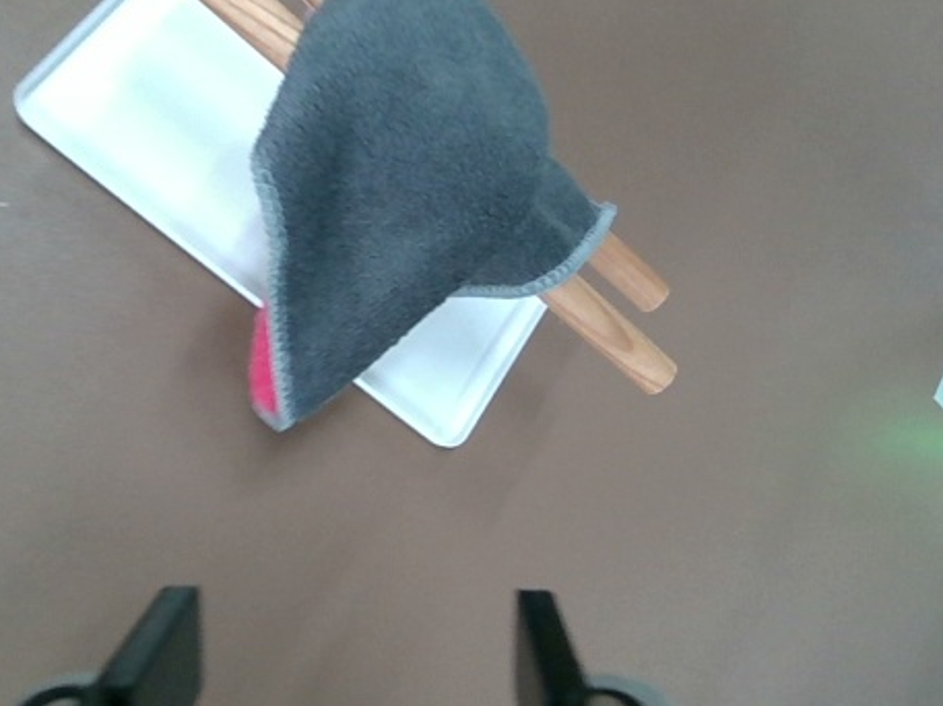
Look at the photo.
the towel seen at (413, 188) side-to-side offset relative to the gripper ... 1.2 cm to the right
Fingers up or down in cam image for the towel seen at (413, 188) ... up
the towel seen at (413, 188) ahead of fingertips along the approach axis ... 7.8 cm
